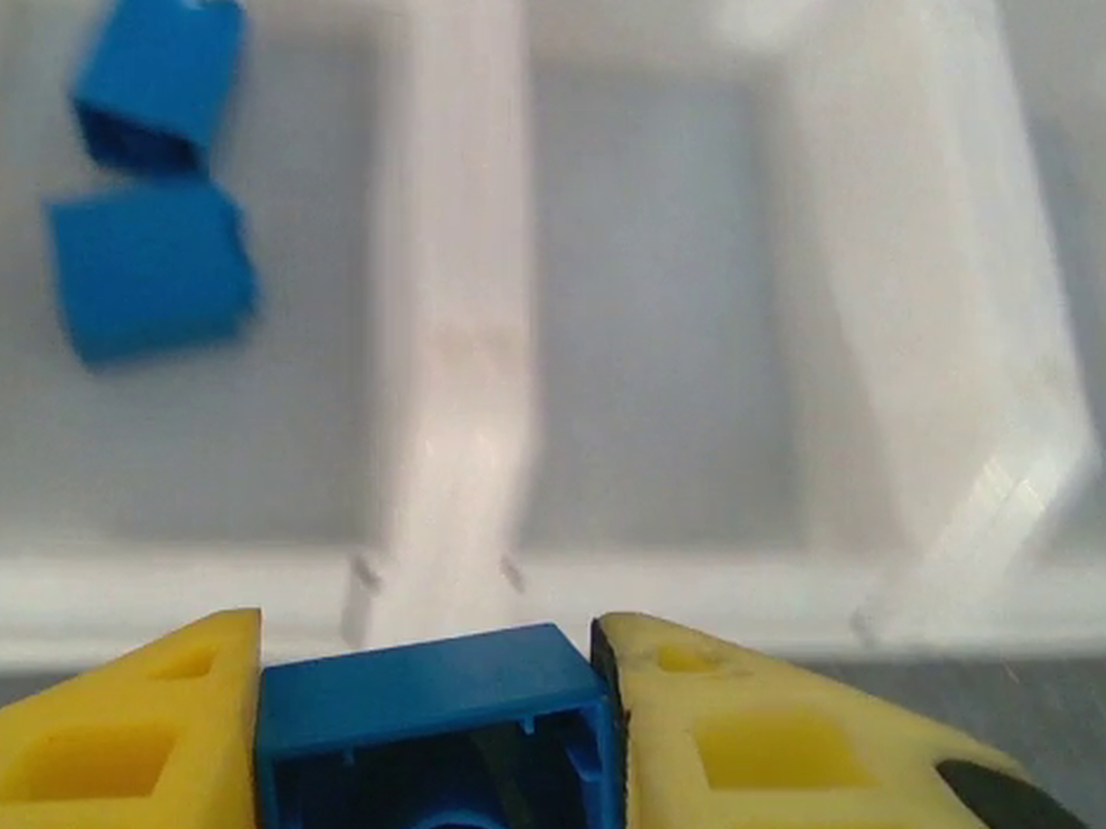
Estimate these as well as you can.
<question>Does the small blue lego seen at (154, 83) need to move down or up in the image so that it reaches the blue brick seen at (154, 264)?</question>
<answer>down</answer>
<question>Would a 2 cm gap between the fingers be too small for the blue brick seen at (154, 264)? Yes or no?</question>
<answer>Yes.</answer>
